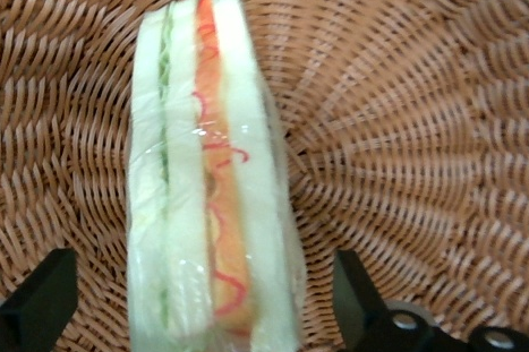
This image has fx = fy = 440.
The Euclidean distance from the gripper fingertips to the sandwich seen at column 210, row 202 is 38 millimetres.
